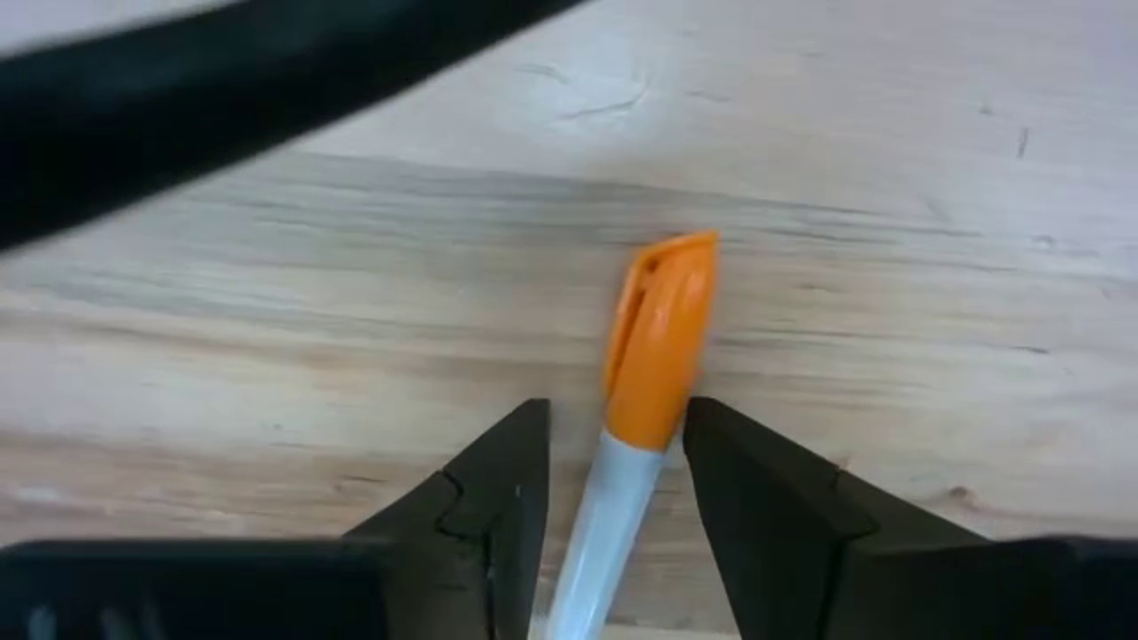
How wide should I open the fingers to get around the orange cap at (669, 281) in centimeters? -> 1.4 cm.
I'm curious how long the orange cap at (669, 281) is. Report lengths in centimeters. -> 3.4 cm.
